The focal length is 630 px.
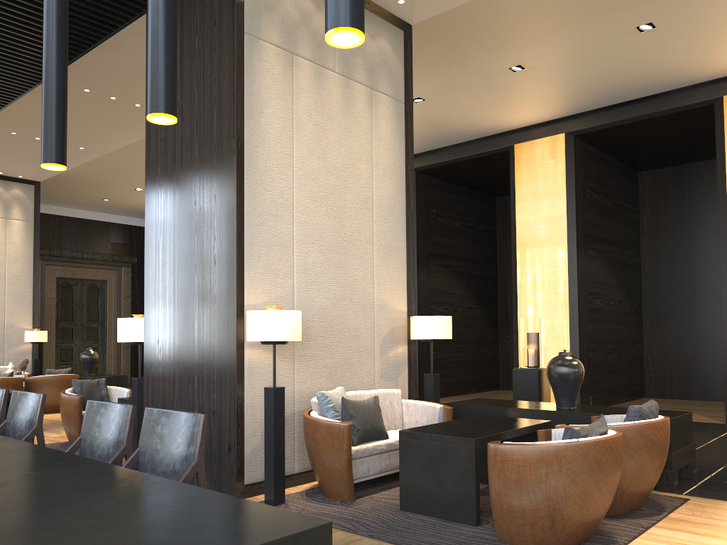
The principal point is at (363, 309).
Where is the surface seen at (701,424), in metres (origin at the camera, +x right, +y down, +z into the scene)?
(4.25, 1.44, 7.91)

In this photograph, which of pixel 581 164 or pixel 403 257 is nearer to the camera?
pixel 403 257

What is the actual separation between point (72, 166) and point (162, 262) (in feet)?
23.5

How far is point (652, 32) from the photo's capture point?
6.77 meters

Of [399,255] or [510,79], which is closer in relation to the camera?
[399,255]

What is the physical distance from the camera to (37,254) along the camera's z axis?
11973 millimetres

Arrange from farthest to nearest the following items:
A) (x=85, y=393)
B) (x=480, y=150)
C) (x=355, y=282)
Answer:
(x=480, y=150), (x=85, y=393), (x=355, y=282)

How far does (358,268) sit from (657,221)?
8.00 m

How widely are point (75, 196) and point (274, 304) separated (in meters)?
11.5

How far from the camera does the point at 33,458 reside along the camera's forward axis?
2281 mm

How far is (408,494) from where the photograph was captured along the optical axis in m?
4.06

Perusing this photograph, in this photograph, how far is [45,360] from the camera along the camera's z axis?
48.8 ft

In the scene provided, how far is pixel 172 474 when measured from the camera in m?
2.63

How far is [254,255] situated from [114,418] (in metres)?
1.85

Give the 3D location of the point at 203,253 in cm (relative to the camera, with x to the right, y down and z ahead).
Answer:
(-121, -42, 473)

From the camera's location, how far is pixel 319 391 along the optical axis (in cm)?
506

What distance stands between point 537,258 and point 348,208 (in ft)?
16.8

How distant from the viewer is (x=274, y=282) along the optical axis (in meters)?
4.75

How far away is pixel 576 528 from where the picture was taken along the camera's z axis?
326cm

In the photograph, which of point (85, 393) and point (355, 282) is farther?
point (85, 393)

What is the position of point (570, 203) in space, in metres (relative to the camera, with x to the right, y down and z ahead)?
(3.09, -1.59, 9.37)

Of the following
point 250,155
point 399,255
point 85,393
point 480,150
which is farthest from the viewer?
point 480,150

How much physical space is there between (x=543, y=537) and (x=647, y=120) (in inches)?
289
